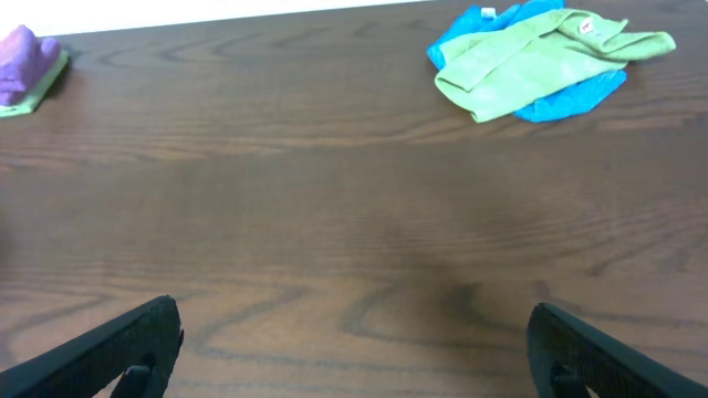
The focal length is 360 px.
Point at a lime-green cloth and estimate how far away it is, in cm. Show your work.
Position in the image: (514, 64)
Endpoints: (440, 89), (622, 29)
Apparent size = √((622 − 440)² + (89 − 29)²) = 192 px
Actual size ≈ 25.5 cm
Depth = focal length × actual size / apparent size = 360 × 25.5 / 192 = 47.8 cm
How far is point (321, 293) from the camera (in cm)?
33.1
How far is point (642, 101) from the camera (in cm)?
44.0
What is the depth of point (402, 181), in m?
0.40
